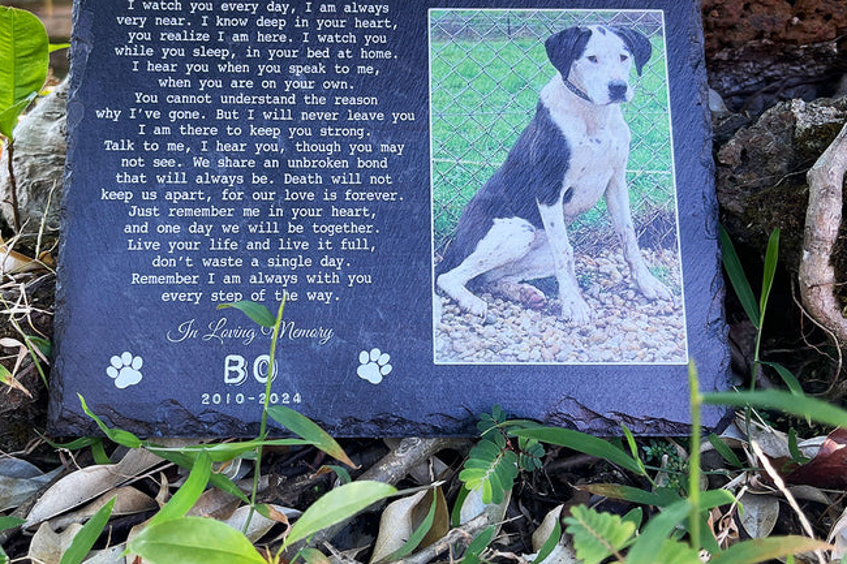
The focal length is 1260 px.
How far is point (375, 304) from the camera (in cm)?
46.8
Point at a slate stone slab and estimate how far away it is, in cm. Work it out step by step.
Position in the image: (369, 196)
Edge pixels: (67, 190), (713, 206)
Apparent size = √((713 − 67)² + (206 − 190)²) = 646 px
Physical size ≈ 24.5 cm
Distance = focal length × physical size ÷ apparent size = 1260 × 24.5 ÷ 646 = 47.8 cm
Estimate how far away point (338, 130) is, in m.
0.483
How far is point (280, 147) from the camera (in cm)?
48.0
